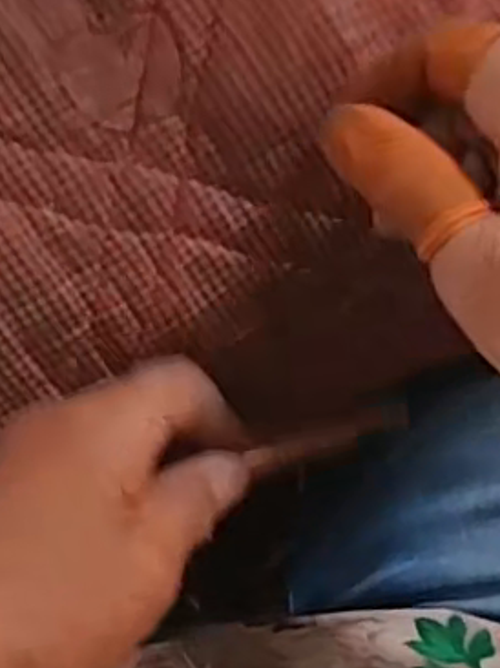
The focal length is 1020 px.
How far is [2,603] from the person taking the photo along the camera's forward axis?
0.786 ft

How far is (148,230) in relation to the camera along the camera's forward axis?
0.306 metres

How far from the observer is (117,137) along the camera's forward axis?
11.89 inches

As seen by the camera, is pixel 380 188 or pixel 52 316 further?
pixel 52 316

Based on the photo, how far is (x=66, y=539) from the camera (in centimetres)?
24.4

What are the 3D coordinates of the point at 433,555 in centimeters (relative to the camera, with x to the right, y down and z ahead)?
(7.3, 8.9, 40.8)

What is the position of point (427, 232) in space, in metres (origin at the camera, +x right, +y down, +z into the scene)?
(0.043, -0.024, 0.253)

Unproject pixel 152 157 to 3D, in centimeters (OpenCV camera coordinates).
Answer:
(-2.9, -5.2, 30.5)

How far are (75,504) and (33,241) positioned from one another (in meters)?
0.088

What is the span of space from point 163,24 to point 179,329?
0.292ft

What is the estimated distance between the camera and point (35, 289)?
29.8cm

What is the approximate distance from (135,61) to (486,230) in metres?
0.118

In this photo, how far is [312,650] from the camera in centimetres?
36.8

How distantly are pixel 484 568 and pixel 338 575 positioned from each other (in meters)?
0.065

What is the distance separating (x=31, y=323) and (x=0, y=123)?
5.9 cm

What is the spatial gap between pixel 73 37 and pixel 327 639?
9.06 inches

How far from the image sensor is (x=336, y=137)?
0.851 ft

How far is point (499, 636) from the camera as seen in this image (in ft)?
1.244

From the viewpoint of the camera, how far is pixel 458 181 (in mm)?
252

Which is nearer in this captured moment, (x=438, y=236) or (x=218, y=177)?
(x=438, y=236)
